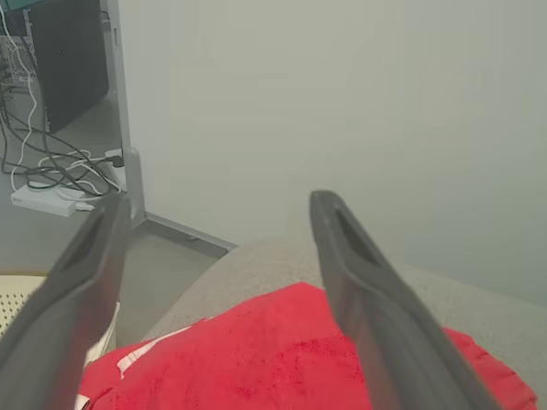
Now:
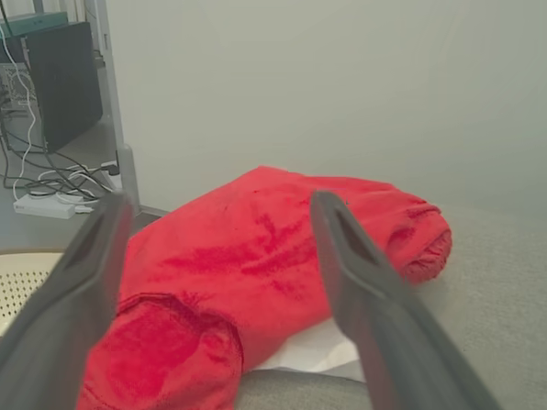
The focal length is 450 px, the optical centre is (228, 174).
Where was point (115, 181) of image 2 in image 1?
[119, 174]
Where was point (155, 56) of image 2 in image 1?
[170, 58]
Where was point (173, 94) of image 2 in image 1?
[187, 102]
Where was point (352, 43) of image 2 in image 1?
[401, 72]
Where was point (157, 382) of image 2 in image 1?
out of view
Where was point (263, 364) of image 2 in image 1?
out of view
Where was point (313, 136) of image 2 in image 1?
[343, 166]
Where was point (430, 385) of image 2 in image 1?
on the gripper
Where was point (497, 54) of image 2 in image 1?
out of view
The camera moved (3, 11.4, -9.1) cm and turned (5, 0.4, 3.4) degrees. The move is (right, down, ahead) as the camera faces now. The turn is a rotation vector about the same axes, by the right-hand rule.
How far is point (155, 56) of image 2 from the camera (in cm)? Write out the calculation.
Match in image 1: (170, 58)
Lens distortion: small
Without the rotation = (170, 58) rotated by (-5, -0.4, -3.4) degrees = (162, 103)
Parallax in y = 103 - 56 = 47 px
Pixels from centre = 103 - 174 = -71 px
Depth = (focal length * move down - pixels from centre * move ahead) / parallax = (450 * 11.4 - (-71) * (-9.1)) / 47 = (5130 - 646.1) / 47 = 4483.9 / 47 = 95.4 cm
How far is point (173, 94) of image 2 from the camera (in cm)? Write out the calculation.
Match in image 1: (187, 102)
Lens distortion: small
Without the rotation = (187, 102) rotated by (-5, -0.4, -3.4) degrees = (181, 144)
Parallax in y = 144 - 94 = 50 px
Pixels from centre = 144 - 174 = -30 px
Depth = (focal length * move down - pixels from centre * move ahead) / parallax = (450 * 11.4 - (-30) * (-9.1)) / 50 = (5130 - 273) / 50 = 4857 / 50 = 97.1 cm
